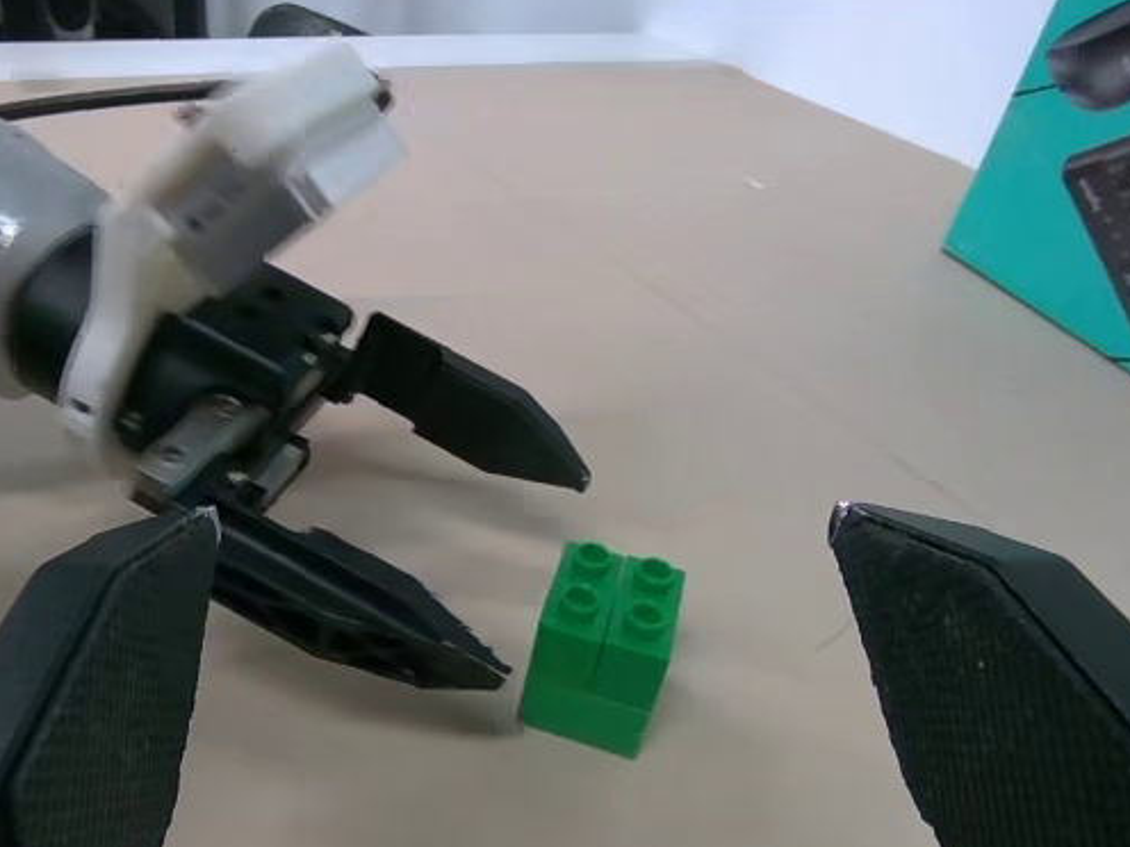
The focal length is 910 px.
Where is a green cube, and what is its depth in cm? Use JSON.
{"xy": [609, 643], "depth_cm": 19.5}
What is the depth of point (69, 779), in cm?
6.4
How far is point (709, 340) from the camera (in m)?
0.395
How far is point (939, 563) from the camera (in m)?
0.080
